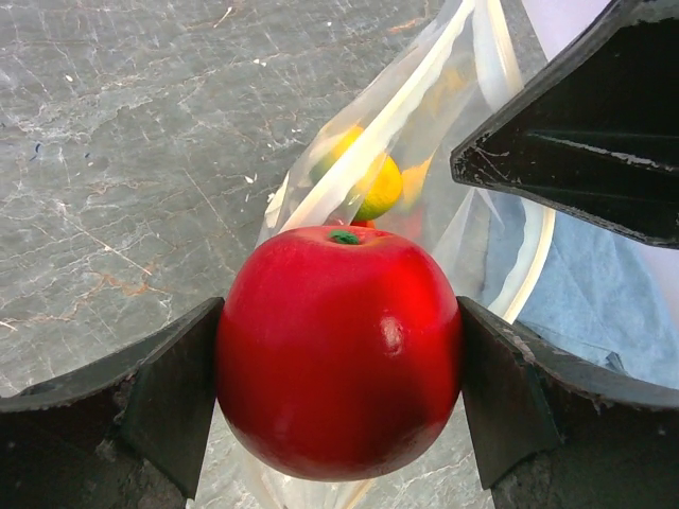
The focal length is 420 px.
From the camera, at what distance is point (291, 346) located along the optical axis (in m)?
0.101

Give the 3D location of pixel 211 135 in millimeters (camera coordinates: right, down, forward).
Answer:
(-119, -105, 365)

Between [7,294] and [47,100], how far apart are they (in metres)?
0.151

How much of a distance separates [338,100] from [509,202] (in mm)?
231

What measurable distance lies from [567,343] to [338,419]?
0.406 meters

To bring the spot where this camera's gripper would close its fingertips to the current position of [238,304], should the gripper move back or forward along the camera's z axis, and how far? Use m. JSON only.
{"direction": "back", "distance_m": 0.035}

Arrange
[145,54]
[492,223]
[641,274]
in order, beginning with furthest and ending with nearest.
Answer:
[641,274] > [492,223] > [145,54]

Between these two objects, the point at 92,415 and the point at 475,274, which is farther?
the point at 475,274

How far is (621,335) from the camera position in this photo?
49.9 centimetres

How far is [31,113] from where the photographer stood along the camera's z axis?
308 millimetres

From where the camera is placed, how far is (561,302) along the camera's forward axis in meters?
0.434

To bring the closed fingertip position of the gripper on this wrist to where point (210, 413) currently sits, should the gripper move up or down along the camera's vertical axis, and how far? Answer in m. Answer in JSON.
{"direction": "down", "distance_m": 0.030}

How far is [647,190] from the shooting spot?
0.390ft

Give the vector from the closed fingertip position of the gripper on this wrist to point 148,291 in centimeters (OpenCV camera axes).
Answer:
(-14.7, 0.9, 16.1)

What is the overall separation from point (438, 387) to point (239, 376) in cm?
5.2

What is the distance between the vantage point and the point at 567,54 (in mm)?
115

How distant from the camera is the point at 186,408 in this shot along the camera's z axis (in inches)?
4.23

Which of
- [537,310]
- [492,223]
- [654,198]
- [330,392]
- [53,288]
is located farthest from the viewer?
[492,223]

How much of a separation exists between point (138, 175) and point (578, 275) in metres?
0.486

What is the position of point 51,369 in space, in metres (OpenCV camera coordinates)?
(-0.196, 0.077, 0.272)

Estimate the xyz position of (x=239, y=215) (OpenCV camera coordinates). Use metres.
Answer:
(-0.092, -0.033, 0.356)

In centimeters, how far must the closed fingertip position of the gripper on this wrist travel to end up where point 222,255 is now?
21.7

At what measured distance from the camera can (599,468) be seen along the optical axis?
64 mm

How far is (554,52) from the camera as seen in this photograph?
64.7 centimetres

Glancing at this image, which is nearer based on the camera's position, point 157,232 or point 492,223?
point 157,232

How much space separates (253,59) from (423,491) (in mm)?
433

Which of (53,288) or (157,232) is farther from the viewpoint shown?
(157,232)
